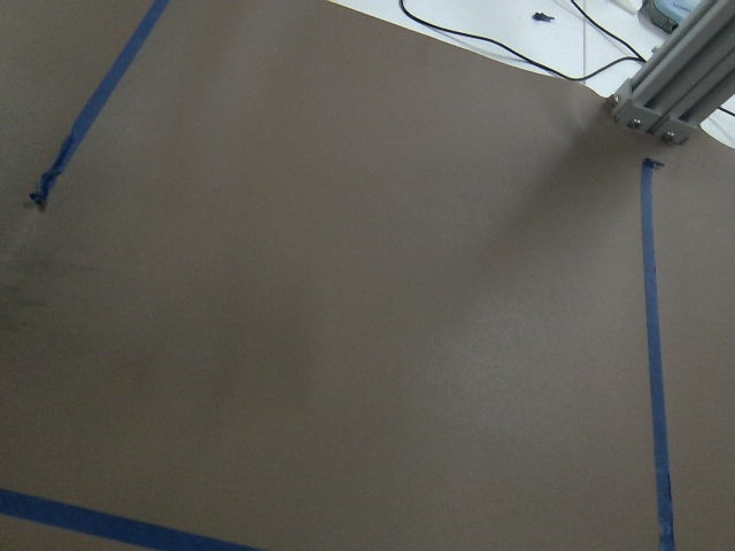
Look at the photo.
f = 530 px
What distance is the point at column 511, row 292 from the camera at (centimetres)? No need to be exact. Reply in plain English.
Answer: Close to 35 centimetres.
Can you tell how much farther the camera is from the point at column 256, row 157 than from the point at column 72, row 211 (centimetres)? No need to be exact. Reply in plain English.
Answer: Looks like 5 centimetres.
Is the point at column 400, row 253 farther from the camera than the point at column 550, row 160, or is it the other way around? Reply in plain English.
Answer: I think the point at column 550, row 160.
Compute the depth difference, the point at column 337, row 82 minus the point at column 636, row 403. Report lengths in centimetres. No need to be exact. Reply in plain English.
Answer: Approximately 6 centimetres.
Distance of the point at column 256, row 157 relative to the point at column 72, row 211 (centimetres)? No need to be exact. Reply in plain English.
Answer: 11 centimetres or so.
